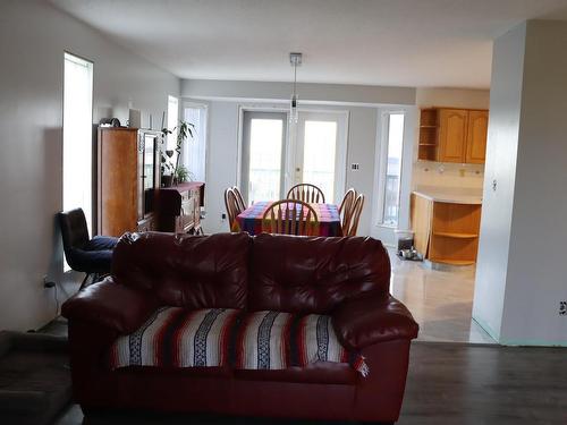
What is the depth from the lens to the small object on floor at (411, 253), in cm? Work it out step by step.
Edge pixels: (397, 254), (422, 254)
Real size across the line of sight ≈ 33.0 cm
Size in pixels = 422 − 397 = 25 px
Focal length ≈ 560 px
Distance from the camera = focal length × real size ÷ size in pixels = 560 × 33.0 ÷ 25 = 739.2 cm
